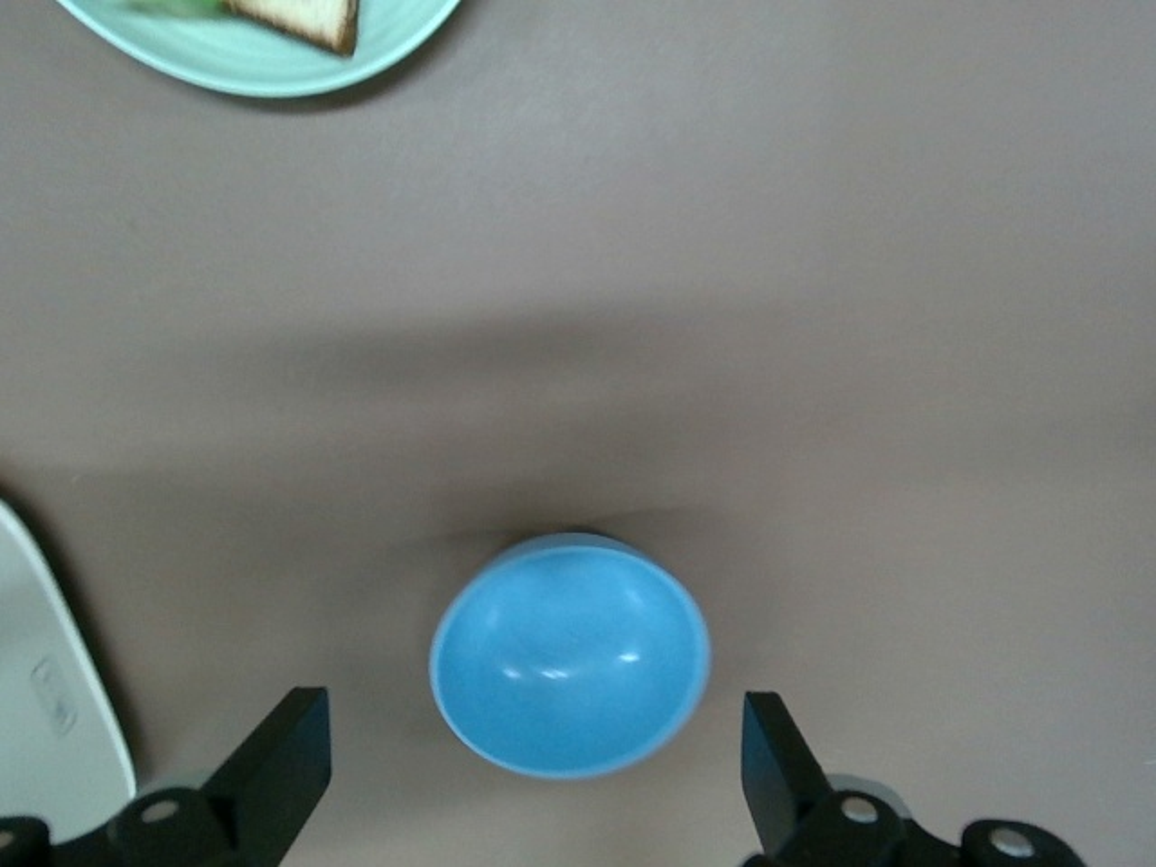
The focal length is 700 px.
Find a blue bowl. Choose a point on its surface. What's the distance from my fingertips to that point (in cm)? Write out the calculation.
Where the fingertips would meet: pixel (539, 706), depth ≈ 16.4 cm
Blue bowl: pixel (571, 651), depth ≈ 38.9 cm
Ahead = object depth − fingertip depth = 38.9 − 16.4 = 22.5 cm
Right of the fingertips ≈ 0.4 cm
Down from the fingertips ≈ 5.4 cm
Distance = √(ahead² + right² + down²) = √(22.5² + 0.4² + 5.4²) = 23.1 cm
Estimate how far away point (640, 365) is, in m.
0.35
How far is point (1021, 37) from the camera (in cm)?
31.4
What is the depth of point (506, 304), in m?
0.33
